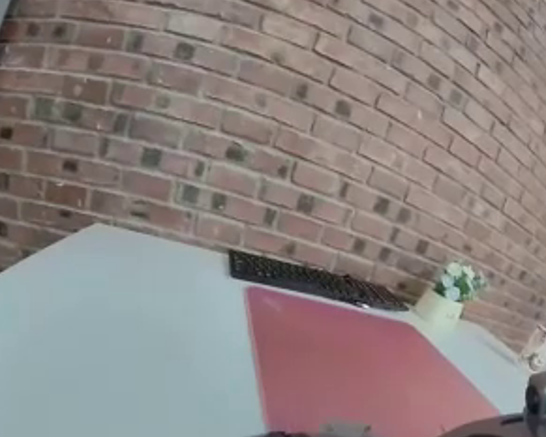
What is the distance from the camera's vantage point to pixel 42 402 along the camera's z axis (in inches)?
5.76

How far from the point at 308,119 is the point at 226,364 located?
54.9 centimetres

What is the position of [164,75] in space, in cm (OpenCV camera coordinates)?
(-22.4, -30.7, 57.9)

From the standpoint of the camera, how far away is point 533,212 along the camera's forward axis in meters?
0.806

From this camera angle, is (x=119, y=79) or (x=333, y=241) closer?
(x=119, y=79)

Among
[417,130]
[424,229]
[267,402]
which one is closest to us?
[267,402]

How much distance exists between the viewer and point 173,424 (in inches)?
6.71

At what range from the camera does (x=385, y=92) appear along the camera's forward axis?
0.657 meters

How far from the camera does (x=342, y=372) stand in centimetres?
30.9

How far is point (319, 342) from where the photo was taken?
1.209 ft

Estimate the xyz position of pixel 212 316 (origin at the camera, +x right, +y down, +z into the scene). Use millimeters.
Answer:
(-82, 127, 355)

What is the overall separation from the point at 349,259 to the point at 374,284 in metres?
0.113

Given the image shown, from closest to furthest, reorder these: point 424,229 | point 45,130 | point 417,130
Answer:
point 45,130
point 417,130
point 424,229

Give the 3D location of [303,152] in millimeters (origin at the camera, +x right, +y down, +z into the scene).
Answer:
(67, -150, 655)

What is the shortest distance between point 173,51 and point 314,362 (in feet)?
2.126

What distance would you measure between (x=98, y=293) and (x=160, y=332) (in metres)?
0.112

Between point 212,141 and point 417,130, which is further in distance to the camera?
point 417,130

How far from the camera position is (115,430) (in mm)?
148

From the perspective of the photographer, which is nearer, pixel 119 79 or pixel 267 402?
pixel 267 402

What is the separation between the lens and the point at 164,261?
498mm

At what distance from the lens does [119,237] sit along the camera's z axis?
0.554 m

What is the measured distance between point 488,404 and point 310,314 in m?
0.343

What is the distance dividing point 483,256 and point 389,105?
577 mm
